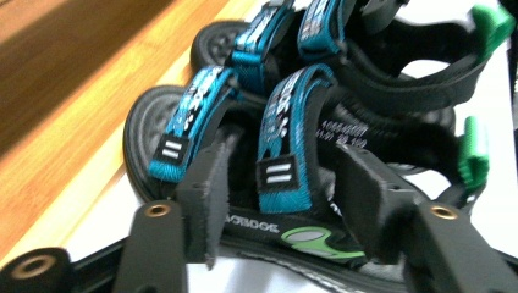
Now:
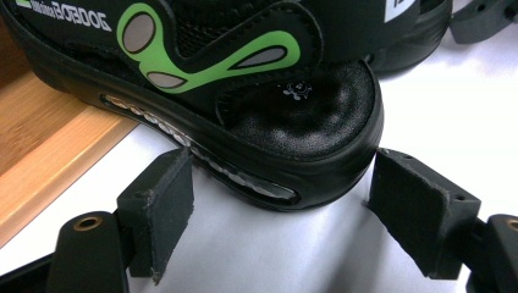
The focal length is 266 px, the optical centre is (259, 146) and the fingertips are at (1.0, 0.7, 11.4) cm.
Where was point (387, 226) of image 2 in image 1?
[305, 216]
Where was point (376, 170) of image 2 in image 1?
[292, 176]
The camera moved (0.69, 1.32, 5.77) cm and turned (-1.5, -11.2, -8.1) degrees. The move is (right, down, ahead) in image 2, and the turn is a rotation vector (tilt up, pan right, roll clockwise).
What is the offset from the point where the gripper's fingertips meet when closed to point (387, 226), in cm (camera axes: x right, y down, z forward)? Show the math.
Match in image 1: (305, 216)
Lens distortion: small
Corrected for the turn = (305, 216) rotated by (1.5, 11.2, 8.1) degrees = (350, 222)
Disparity in x = 350 - 387 = -37 px
Pixels from centre = 350 - 259 = 91 px
Depth = (focal length × move right - pixels from centre × move ahead) / disparity = (266 × 0.69 - 91 × 5.77) / (-37) = (183.54 - 525.07) / (-37) = -341.53 / (-37) = 9.2 cm
Right of the camera = (x - centre x) × depth / focal length = (387 - 259) × 9.2 / 266 = 4.4 cm
Down from the camera = (y - centre y) × depth / focal length = (226 - 146) × 9.2 / 266 = 2.8 cm
Offset = (right, down, depth) - fingertips = (4.4, 2.8, 9.2) - (1.0, 0.7, 11.4) = (3.4, 2.1, -2.2) cm
Would the fingertips close on that exact spot? maybe
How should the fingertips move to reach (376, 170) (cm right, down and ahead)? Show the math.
Match in image 1: (292, 176)
Lens distortion: small
Corrected for the turn = (292, 176) rotated by (1.5, 11.2, 8.1) degrees = (342, 178)
Disparity in x = 342 - 376 = -34 px
Pixels from centre = 342 - 259 = 83 px
Depth = (focal length × move right - pixels from centre × move ahead) / disparity = (266 × 0.69 - 83 × 5.77) / (-34) = (183.54 - 478.91) / (-34) = -295.37 / (-34) = 8.7 cm
Right of the camera = (x - centre x) × depth / focal length = (376 - 259) × 8.7 / 266 = 3.8 cm
Down from the camera = (y - centre y) × depth / focal length = (170 - 146) × 8.7 / 266 = 0.8 cm
Offset = (right, down, depth) - fingertips = (3.8, 0.8, 8.7) - (1.0, 0.7, 11.4) = (2.8, 0.1, -2.7) cm
Would the fingertips close on that exact spot? maybe
